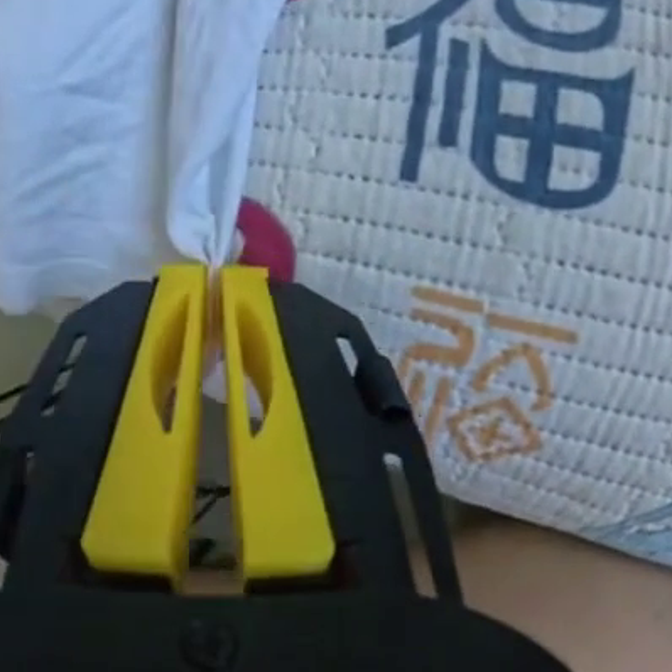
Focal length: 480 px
Report the depth value at pixel (119,311).
3.6 in
Depth-wise, pixel (132,468) or pixel (628,270): which comes first?
Pixel (132,468)
Need depth of pixel (152,83) from the camera.
5.5 in
